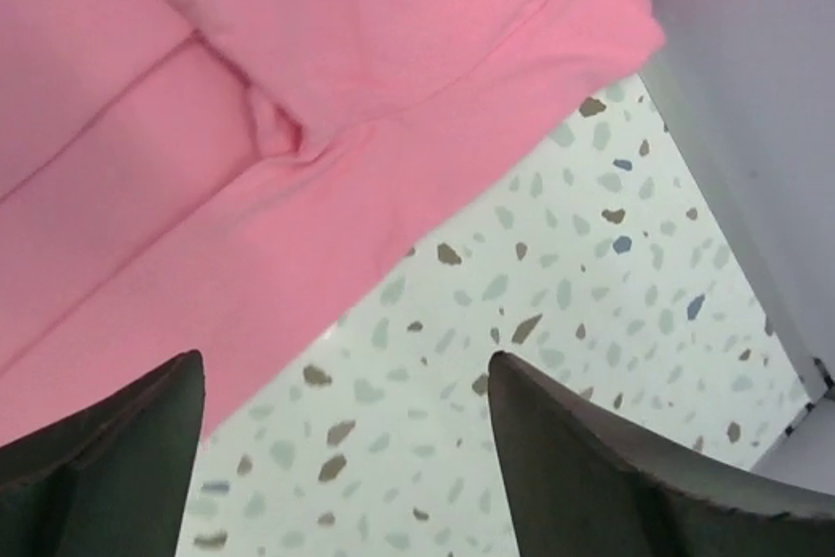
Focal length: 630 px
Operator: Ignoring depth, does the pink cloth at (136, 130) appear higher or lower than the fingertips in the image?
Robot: Higher
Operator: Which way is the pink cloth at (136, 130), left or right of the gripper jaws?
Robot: Left
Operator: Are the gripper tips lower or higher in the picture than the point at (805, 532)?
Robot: Higher
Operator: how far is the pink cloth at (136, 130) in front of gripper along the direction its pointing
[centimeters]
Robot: About 17.6 cm
